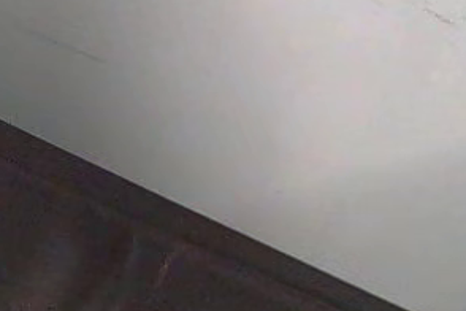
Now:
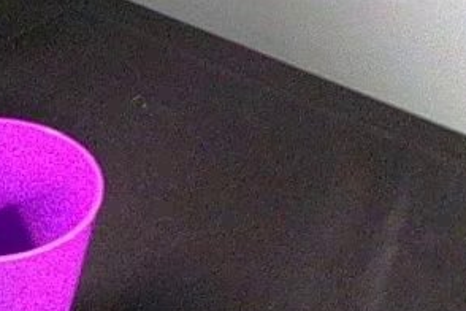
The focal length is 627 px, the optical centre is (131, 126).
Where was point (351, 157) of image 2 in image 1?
[70, 238]
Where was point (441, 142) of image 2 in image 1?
[170, 219]
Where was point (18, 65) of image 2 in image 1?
out of view
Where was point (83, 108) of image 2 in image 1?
out of view
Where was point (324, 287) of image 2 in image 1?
out of view
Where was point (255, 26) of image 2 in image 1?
[46, 89]
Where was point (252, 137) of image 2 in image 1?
out of view
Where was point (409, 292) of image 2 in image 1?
out of view
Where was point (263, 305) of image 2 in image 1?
out of view
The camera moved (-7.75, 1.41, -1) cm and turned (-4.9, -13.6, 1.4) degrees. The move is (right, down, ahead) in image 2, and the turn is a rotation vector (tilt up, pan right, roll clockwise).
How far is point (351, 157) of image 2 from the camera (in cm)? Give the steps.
Same point in image 1: (70, 238)
Lens distortion: small
With the camera's turn undone = (70, 238) rotated by (4.9, 13.6, -1.4) degrees = (222, 183)
Parallax in x = 222 - 351 = -129 px
Pixels from centre = 222 - 131 = 91 px
Depth = (focal length * move right - pixels from centre * move ahead) / parallax = (627 * (-7.75) - 91 * (-1)) / (-129) = (-4859.25 - (-91)) / (-129) = -4768.25 / (-129) = 37.0 cm
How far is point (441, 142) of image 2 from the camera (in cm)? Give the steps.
Same point in image 1: (170, 219)
Lens distortion: small
With the camera's turn undone = (170, 219) rotated by (4.9, 13.6, -1.4) degrees = (325, 165)
Parallax in x = 325 - 441 = -116 px
Pixels from centre = 325 - 131 = 194 px
Depth = (focal length * move right - pixels from centre * move ahead) / parallax = (627 * (-7.75) - 194 * (-1)) / (-116) = (-4859.25 - (-194)) / (-116) = -4665.25 / (-116) = 40.2 cm
